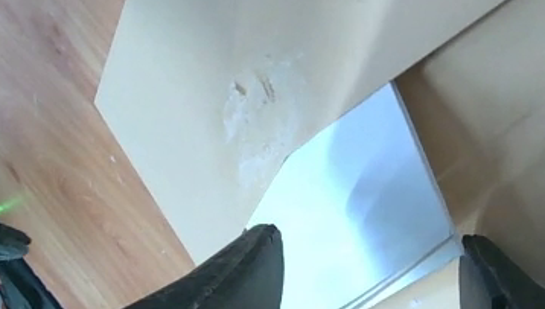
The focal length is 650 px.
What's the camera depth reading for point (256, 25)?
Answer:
0.180 meters
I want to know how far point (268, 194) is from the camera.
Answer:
0.209 meters
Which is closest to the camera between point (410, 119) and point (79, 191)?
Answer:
Point (410, 119)
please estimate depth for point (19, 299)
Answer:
0.558 meters
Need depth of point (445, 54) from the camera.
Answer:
0.132 meters
